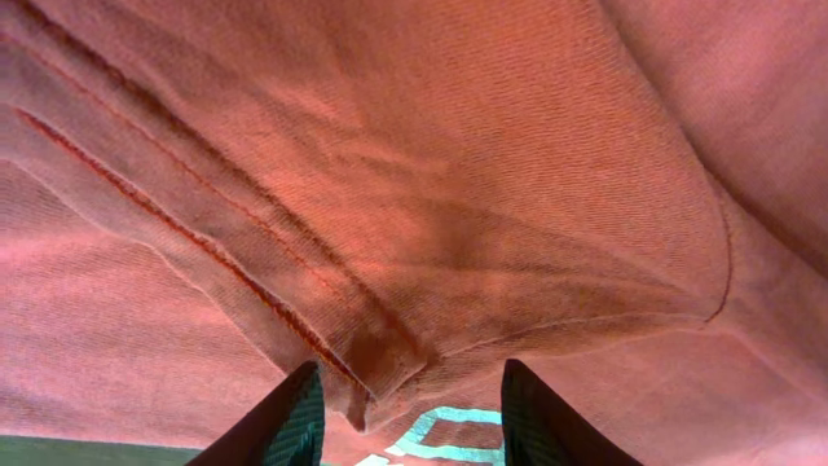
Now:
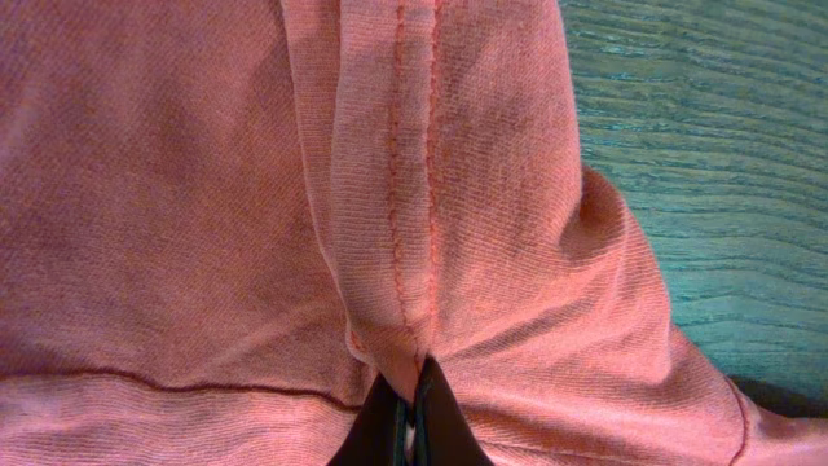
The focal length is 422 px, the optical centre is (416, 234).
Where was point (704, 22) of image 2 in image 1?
out of view
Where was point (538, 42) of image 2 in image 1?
out of view
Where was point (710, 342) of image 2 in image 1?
out of view
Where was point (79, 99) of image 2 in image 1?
out of view
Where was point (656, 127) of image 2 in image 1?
out of view
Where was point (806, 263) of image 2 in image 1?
out of view
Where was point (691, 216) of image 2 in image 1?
out of view
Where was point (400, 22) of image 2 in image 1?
out of view
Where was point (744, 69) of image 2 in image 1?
out of view
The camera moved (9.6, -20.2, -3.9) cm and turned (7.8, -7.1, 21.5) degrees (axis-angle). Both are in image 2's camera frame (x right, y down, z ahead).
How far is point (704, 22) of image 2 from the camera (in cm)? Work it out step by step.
In image 1: out of view, so can't triangulate
Estimated depth ≈ 9.3 cm
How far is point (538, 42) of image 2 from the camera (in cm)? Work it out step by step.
In image 1: out of view, so can't triangulate
Estimated depth ≈ 8.1 cm
